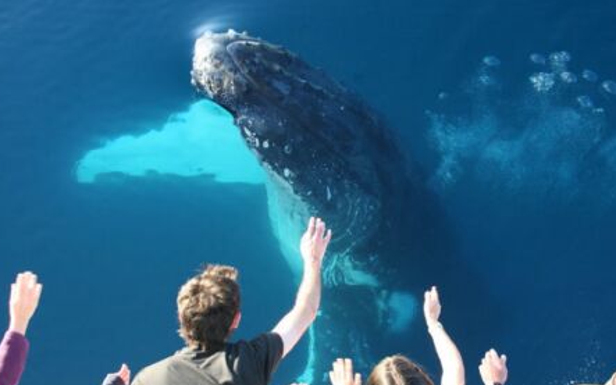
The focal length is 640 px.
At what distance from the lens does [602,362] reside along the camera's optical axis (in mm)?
11806

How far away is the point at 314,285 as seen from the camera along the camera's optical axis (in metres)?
6.36

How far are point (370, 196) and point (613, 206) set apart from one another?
5.87 meters

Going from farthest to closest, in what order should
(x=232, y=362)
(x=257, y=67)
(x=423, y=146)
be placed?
(x=423, y=146)
(x=257, y=67)
(x=232, y=362)

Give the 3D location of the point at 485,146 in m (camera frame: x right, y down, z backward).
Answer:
(4.08, -1.05, -14.53)

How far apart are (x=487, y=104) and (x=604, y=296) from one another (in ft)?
16.8

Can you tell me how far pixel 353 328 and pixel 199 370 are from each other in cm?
757

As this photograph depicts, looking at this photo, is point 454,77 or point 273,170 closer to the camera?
point 273,170

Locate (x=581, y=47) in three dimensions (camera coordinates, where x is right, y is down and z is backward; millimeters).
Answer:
(7013, -3702, -16185)

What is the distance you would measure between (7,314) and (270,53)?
6809mm

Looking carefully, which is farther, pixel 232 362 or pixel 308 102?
pixel 308 102

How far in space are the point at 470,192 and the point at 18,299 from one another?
10.1 m

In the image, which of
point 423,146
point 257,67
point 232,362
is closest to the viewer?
point 232,362

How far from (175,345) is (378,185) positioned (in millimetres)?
4816

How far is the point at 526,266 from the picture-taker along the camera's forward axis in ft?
42.8

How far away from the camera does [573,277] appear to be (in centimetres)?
1287

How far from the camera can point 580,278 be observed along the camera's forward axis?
12.9 meters

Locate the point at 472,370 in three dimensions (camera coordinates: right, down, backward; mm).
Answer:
(3114, 3377, -11957)

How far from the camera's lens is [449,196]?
1372 centimetres

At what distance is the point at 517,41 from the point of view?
16.1 m

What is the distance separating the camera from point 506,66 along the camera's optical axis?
15687 millimetres

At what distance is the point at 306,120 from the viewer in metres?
11.7

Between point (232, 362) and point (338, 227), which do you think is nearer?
point (232, 362)
